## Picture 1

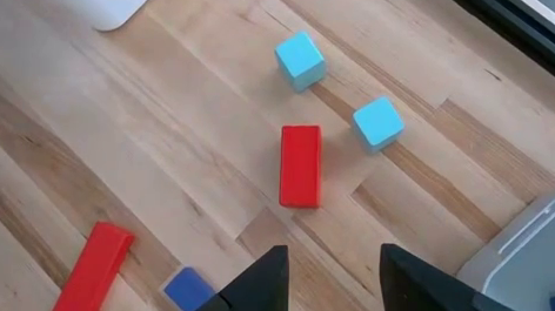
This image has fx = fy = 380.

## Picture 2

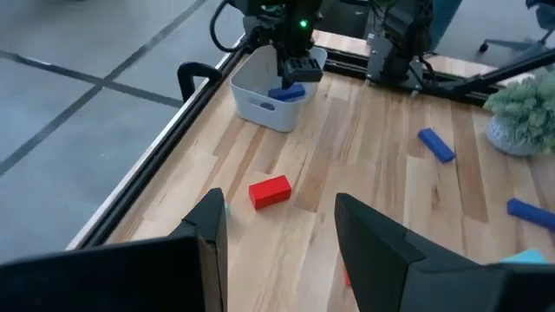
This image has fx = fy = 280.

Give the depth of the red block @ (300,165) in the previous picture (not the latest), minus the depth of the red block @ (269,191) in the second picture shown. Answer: -14.0 cm
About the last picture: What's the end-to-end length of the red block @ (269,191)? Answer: 6.4 cm
